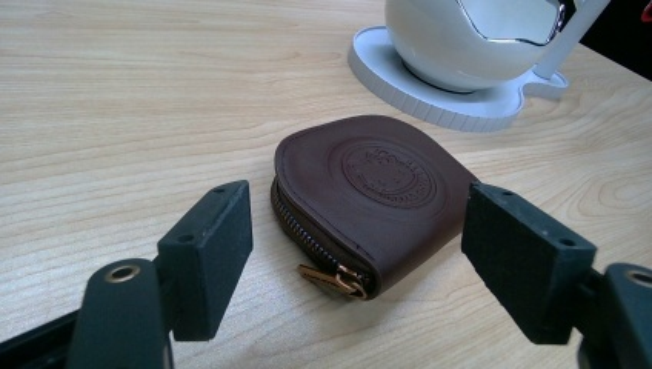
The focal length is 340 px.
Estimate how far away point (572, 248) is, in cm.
6.6
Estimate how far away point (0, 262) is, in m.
0.125
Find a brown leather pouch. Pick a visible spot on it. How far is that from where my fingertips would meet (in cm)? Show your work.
Where the fingertips would meet: pixel (354, 206), depth ≈ 11.4 cm
Brown leather pouch: pixel (369, 186), depth ≈ 15.5 cm
Forward = object depth − fingertip depth = 15.5 − 11.4 = 4.1 cm
Right of the fingertips ≈ 1.1 cm
Down from the fingertips ≈ -0.7 cm
Straight-line distance = √(forward² + right² + down²) = √(4.1² + 1.1² + (-0.7)²) = 4.3 cm
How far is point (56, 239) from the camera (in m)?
0.135
